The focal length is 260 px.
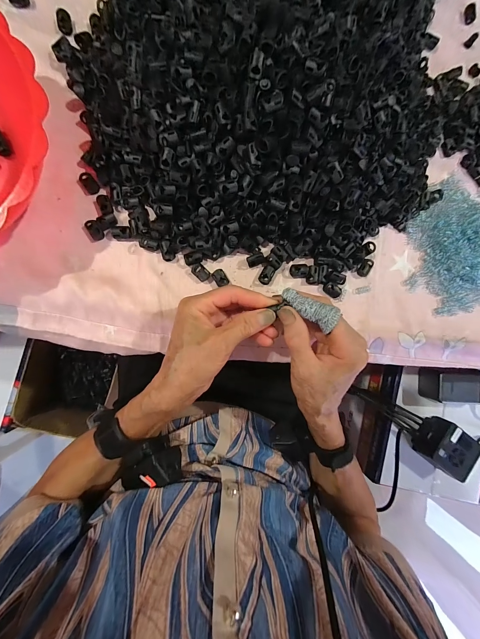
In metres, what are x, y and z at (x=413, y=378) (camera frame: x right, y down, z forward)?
(0.326, 0.112, 0.480)

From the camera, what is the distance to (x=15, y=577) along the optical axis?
0.602 ft

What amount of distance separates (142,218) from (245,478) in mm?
297

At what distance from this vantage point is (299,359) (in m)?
0.226

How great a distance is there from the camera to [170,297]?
0.907ft

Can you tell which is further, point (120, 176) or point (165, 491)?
point (120, 176)

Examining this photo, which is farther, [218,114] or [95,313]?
[95,313]

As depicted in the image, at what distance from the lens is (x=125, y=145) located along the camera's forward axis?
0.266 meters

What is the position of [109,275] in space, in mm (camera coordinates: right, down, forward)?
(-142, -48, 277)

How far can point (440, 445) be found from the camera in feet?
1.423

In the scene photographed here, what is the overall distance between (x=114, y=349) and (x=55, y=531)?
0.165m

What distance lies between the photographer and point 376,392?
0.521m

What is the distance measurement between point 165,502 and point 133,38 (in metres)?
0.449

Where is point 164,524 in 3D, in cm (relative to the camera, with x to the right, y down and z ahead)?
(-6.4, 17.4, 21.6)

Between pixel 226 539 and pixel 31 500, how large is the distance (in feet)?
0.663

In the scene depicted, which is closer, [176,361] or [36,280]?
[176,361]

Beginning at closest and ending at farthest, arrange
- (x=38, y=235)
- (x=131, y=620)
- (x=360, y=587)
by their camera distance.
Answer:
(x=131, y=620), (x=360, y=587), (x=38, y=235)

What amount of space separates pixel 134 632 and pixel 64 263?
299 millimetres

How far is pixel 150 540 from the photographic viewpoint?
0.658 ft

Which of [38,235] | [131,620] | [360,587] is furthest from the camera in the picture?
[38,235]

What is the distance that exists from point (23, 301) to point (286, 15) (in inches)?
14.36

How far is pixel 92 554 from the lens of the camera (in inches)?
7.84

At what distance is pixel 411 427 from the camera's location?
47.6cm
